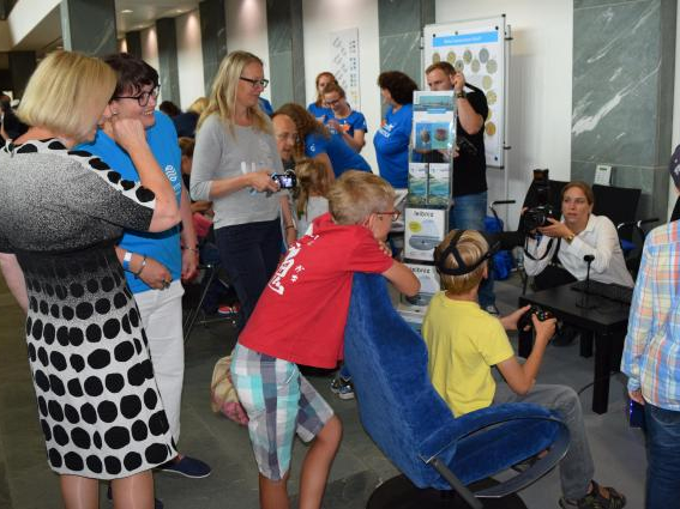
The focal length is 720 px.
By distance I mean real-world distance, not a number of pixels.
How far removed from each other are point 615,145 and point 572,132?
45cm

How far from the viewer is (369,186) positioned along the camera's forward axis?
6.85 ft

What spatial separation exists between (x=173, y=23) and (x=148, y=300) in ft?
41.2

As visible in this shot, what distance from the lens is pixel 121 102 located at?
212cm

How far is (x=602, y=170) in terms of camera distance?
5.25m

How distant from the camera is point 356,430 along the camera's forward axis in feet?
10.4

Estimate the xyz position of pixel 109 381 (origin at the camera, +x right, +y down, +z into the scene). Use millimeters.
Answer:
(-577, 319, 1832)

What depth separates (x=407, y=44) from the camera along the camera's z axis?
289 inches

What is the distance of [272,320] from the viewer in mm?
1988

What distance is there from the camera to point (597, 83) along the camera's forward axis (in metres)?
5.23

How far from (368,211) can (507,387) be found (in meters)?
0.81

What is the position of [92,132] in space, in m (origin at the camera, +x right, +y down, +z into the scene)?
(-0.60, -0.30, 1.79)

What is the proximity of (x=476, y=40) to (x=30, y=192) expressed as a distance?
4782 mm

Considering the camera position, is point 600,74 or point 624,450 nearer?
point 624,450

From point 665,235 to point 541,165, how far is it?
4.26 m

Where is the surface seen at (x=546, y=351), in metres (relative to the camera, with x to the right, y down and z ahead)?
(1.15, 0.54, 4.00)

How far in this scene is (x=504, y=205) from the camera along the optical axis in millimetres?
6478

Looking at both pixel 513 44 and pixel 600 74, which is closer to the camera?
pixel 600 74

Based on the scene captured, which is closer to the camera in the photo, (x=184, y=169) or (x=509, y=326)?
(x=509, y=326)

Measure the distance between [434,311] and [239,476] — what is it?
3.77 ft

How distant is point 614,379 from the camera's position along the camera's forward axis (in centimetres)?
357

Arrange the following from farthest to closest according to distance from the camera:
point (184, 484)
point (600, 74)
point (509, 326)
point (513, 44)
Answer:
point (513, 44)
point (600, 74)
point (184, 484)
point (509, 326)

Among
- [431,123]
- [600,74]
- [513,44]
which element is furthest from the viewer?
[513,44]
